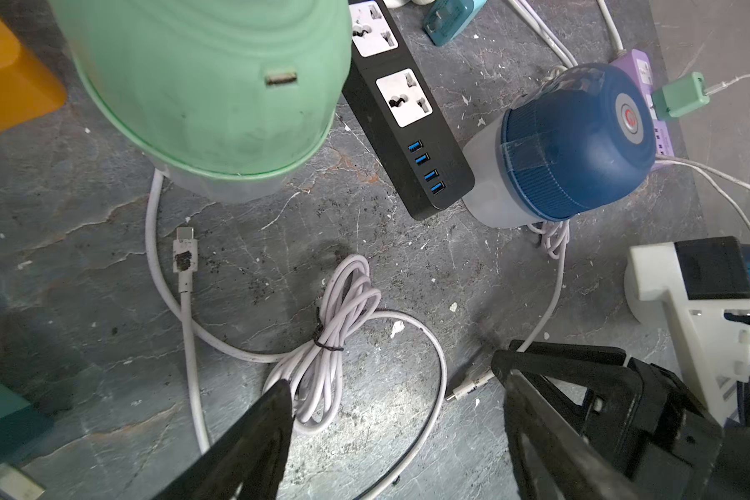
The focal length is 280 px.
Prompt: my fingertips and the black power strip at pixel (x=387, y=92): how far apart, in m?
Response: 0.172m

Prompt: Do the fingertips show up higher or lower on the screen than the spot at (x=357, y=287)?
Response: lower

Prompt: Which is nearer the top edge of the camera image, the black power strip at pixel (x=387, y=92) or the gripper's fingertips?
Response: the black power strip at pixel (x=387, y=92)

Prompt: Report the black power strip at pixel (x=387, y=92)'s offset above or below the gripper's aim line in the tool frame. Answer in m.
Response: up by 0.085m

